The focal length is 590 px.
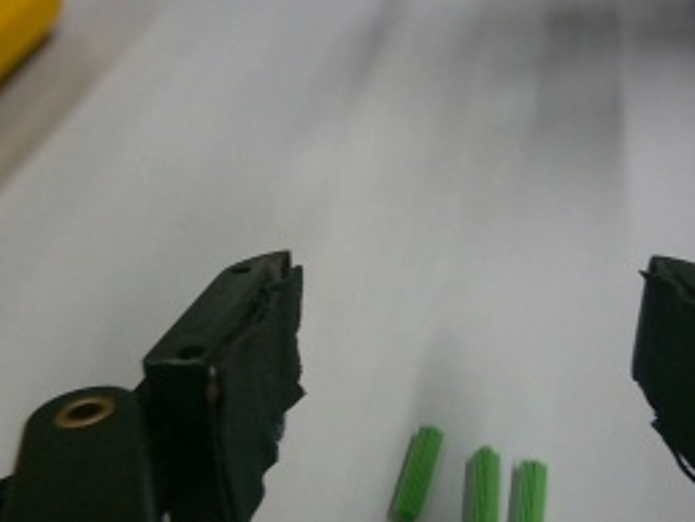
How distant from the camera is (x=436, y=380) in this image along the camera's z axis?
168 mm

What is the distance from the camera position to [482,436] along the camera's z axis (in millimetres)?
158

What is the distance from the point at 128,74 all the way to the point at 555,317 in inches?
7.62

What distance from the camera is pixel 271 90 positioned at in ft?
0.817

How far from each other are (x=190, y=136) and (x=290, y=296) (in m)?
0.149

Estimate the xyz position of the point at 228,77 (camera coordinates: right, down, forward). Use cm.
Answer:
(-4.9, -7.7, 25.3)

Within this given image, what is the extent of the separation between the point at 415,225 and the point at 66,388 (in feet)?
0.383

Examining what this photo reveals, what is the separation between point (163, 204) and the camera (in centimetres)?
20.6

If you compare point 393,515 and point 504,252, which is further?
point 504,252

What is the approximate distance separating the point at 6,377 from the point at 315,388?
81 millimetres

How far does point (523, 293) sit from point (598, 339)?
2.8cm

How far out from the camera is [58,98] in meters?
0.238

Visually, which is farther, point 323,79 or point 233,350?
point 323,79

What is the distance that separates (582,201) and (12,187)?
202 millimetres

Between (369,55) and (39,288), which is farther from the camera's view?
(369,55)

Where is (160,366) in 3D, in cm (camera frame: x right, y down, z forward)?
(-2.2, 1.2, 7.1)

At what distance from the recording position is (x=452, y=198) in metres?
0.215

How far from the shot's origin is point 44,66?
251mm

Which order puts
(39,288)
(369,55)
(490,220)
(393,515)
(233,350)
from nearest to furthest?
(233,350)
(393,515)
(39,288)
(490,220)
(369,55)

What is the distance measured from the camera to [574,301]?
18.8cm

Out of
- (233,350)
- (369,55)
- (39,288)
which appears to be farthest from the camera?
(369,55)

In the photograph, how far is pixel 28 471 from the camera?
2.42 inches

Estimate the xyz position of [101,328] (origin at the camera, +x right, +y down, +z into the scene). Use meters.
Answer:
(-0.070, 0.020, 0.175)
